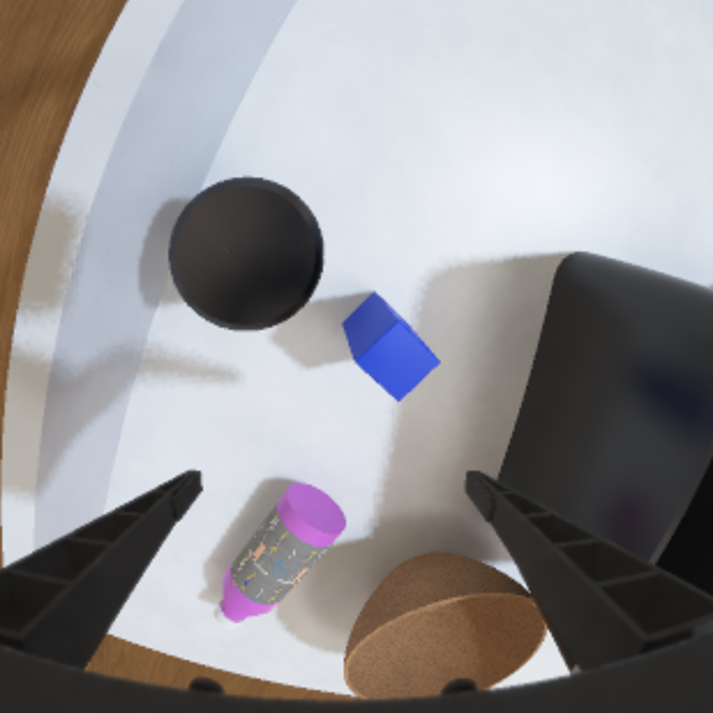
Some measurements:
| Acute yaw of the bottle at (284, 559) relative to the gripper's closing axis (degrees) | 57 |
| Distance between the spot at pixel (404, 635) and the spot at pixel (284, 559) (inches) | 8 |
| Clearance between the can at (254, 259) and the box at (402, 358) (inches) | 2 |
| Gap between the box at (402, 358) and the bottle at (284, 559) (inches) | 5 |
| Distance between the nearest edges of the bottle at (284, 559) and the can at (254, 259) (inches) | 6 |
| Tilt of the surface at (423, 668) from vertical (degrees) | 25 |
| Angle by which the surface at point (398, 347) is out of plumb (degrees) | 90 |
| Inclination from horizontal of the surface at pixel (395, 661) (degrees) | 63 |
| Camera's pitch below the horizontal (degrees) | 70 |
